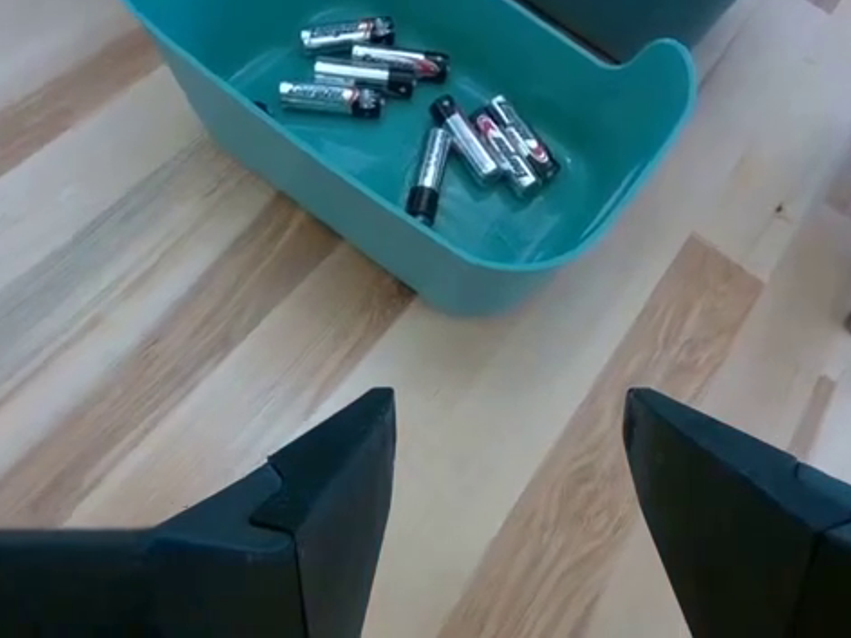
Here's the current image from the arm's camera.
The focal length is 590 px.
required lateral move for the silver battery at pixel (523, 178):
Right.
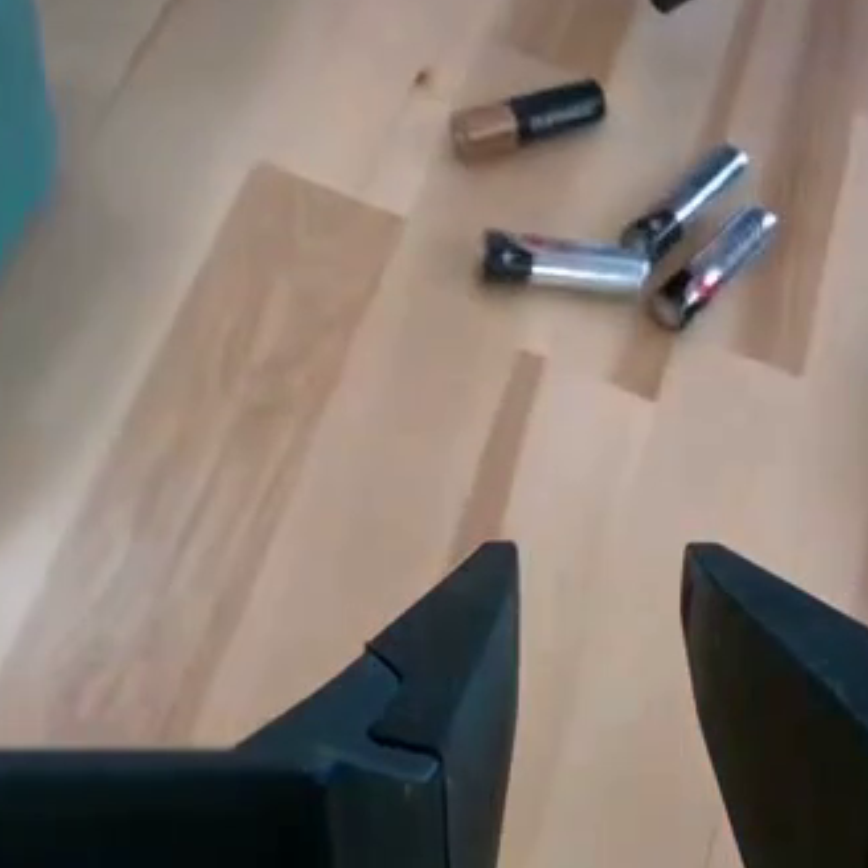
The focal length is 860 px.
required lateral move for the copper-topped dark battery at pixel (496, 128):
Left.
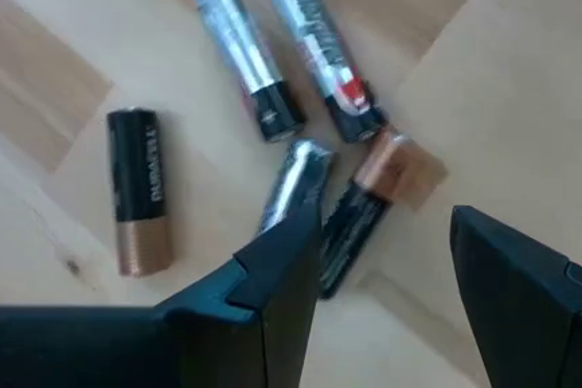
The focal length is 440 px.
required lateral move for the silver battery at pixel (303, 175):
Left.
